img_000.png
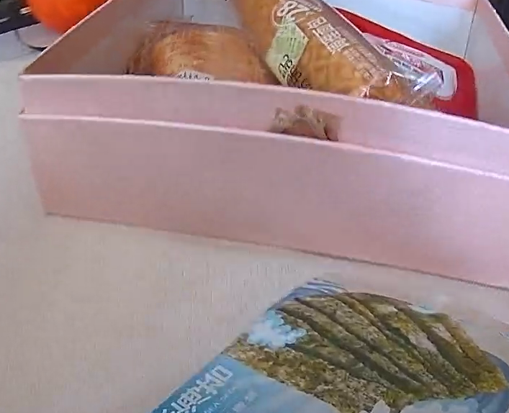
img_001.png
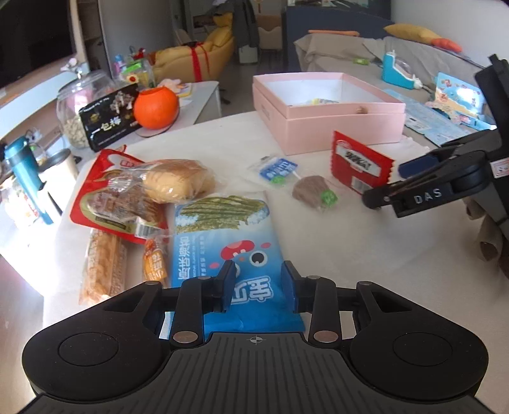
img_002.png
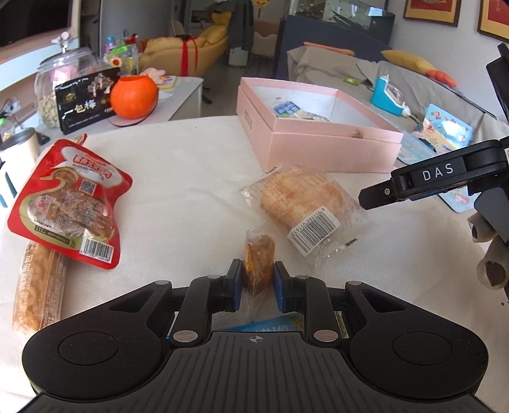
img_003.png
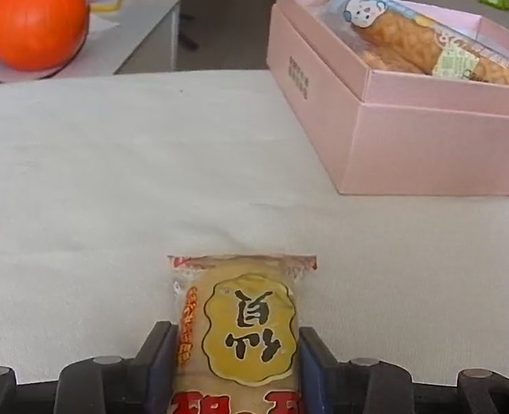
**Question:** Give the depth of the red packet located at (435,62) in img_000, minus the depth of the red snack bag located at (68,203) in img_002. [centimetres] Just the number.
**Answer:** 15.4

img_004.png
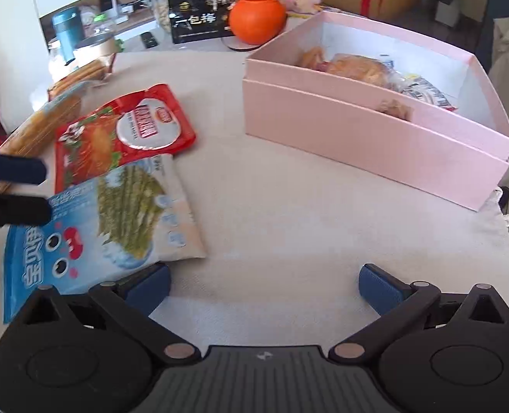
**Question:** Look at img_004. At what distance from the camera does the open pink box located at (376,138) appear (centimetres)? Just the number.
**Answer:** 17.8

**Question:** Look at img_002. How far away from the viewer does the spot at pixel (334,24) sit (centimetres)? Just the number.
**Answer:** 146.5

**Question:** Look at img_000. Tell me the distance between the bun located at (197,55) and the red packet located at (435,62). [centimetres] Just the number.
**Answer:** 14.1

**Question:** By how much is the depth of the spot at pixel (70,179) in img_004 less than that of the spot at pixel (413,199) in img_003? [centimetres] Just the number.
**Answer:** 7.1

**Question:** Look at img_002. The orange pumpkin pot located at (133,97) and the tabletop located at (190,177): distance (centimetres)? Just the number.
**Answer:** 51.4

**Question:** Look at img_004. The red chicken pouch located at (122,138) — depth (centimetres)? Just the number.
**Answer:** 21.3

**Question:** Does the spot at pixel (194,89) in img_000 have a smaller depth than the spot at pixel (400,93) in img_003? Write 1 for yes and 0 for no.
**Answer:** 1

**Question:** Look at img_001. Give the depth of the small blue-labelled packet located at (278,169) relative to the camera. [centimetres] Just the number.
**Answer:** 27.1

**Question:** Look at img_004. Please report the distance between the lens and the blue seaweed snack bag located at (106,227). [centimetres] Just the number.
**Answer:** 15.9

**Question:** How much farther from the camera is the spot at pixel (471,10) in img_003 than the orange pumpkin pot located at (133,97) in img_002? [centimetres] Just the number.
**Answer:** 80.0

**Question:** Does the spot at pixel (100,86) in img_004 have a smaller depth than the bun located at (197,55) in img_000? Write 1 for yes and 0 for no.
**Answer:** 0

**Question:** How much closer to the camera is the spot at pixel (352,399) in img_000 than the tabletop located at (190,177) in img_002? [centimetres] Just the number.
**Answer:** 12.2

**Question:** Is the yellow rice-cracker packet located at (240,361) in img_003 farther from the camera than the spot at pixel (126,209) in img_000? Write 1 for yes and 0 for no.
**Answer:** 0

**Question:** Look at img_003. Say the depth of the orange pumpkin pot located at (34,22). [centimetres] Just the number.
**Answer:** 61.6

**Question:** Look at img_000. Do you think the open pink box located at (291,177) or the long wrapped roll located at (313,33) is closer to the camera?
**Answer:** open pink box

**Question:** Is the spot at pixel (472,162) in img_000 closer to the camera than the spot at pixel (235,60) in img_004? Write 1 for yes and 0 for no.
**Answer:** 1

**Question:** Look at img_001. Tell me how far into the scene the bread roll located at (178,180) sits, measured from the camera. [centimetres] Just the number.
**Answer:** 20.6

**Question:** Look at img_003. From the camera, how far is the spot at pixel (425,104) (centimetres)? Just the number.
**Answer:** 24.2

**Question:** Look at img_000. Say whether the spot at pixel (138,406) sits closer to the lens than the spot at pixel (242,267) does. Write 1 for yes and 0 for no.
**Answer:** 1

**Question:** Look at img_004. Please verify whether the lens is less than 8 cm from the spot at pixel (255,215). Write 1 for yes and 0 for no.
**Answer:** 0

